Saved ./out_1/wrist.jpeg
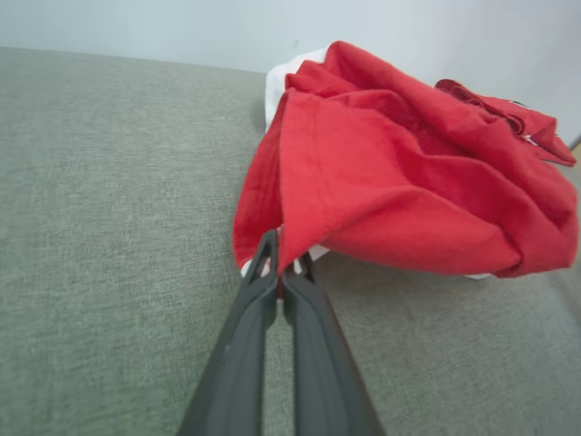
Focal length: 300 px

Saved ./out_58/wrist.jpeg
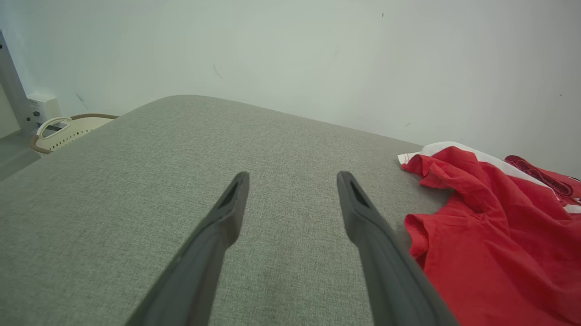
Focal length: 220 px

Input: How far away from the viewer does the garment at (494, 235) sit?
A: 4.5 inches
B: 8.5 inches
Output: B
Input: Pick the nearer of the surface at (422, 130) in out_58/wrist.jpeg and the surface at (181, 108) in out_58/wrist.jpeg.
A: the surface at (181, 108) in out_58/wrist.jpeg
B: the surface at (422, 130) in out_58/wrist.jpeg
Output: A
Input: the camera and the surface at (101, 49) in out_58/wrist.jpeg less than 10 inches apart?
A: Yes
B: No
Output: B
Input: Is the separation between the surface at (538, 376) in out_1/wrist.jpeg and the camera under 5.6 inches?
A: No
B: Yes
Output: A
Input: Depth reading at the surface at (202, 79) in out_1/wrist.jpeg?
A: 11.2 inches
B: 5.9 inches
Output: A
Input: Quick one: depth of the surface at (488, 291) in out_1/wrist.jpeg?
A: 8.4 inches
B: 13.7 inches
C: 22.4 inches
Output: A
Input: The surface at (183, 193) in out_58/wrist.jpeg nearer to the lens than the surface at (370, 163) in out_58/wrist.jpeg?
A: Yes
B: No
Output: A
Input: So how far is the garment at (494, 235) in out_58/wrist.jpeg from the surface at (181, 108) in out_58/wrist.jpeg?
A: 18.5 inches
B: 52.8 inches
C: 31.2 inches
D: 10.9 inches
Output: A
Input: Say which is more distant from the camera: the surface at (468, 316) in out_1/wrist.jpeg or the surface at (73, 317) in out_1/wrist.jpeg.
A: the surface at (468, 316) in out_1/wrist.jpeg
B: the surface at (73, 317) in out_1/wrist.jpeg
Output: A
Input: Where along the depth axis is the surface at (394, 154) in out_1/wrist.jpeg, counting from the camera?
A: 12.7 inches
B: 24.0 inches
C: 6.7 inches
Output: C
